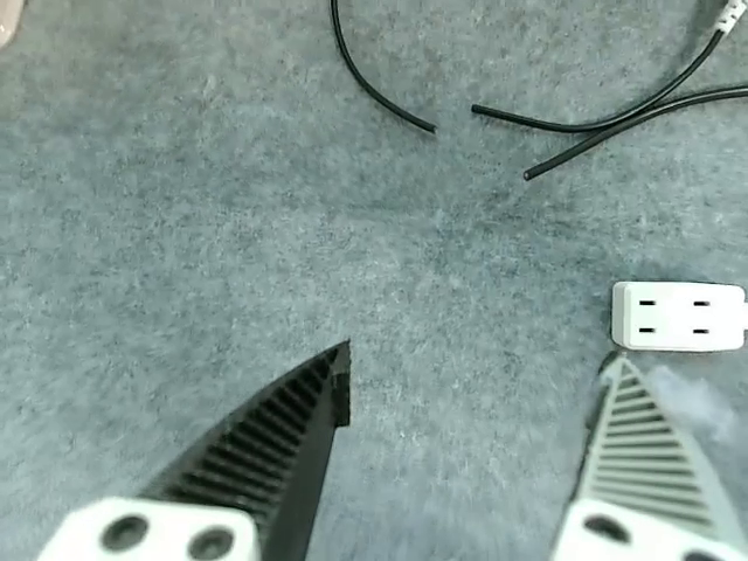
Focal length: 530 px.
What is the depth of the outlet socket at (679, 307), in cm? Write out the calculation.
Physical span ~ 2.9 cm
Edge pixels: (679, 282), (679, 351)
Span in the image = 351 - 282 = 69 px
Depth = focal length * physical span / span in the image = 530 * 2.9 / 69 = 22.3 cm
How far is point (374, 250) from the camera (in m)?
0.276
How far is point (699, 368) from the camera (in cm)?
24.1
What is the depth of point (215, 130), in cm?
29.9
